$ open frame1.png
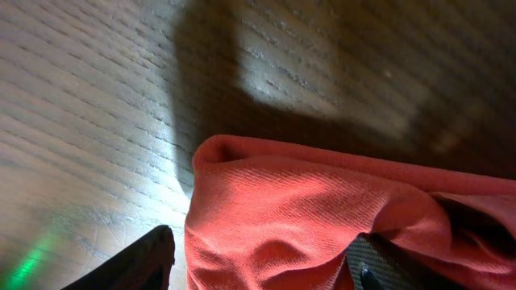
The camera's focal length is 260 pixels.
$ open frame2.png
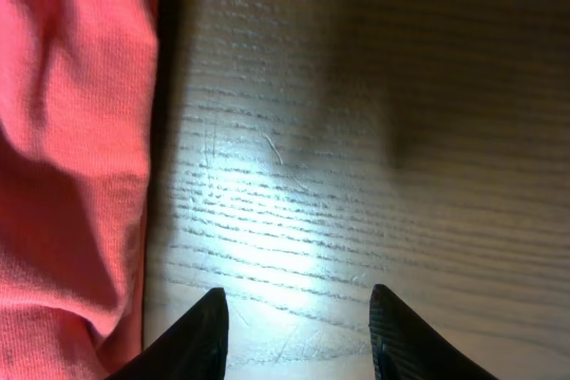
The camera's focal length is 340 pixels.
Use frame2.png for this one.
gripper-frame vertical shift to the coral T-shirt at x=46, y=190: 0.6 inches up
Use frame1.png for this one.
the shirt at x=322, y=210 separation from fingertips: 1.1 inches
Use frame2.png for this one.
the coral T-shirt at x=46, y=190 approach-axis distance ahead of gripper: 1.9 inches
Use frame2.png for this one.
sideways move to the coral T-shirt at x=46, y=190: 3.9 inches left
